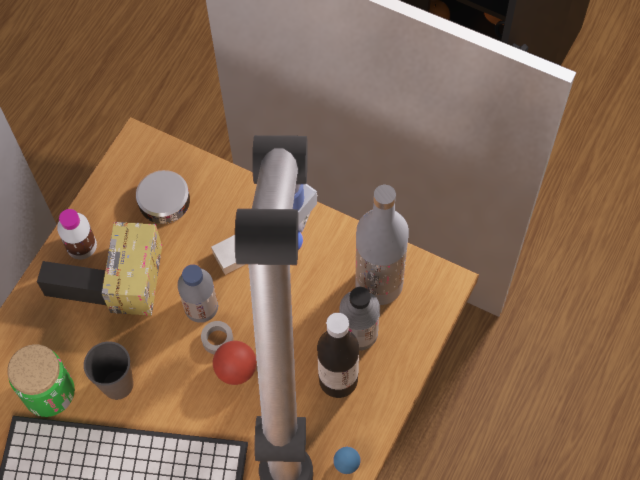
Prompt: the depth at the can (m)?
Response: approximately 1.96 meters

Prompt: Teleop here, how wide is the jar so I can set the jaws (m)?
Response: approximately 0.08 meters

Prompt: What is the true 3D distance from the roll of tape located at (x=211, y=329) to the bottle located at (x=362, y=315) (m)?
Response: approximately 0.26 meters

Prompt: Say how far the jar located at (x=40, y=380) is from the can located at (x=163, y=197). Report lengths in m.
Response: approximately 0.38 meters

